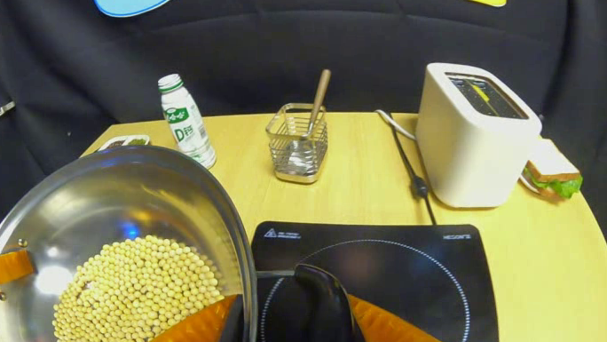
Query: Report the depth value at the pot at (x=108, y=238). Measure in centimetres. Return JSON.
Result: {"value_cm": 21}
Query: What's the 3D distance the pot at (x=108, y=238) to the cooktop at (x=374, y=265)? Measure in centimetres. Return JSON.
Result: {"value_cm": 27}
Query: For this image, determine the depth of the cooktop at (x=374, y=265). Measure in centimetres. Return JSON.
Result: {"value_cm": 28}
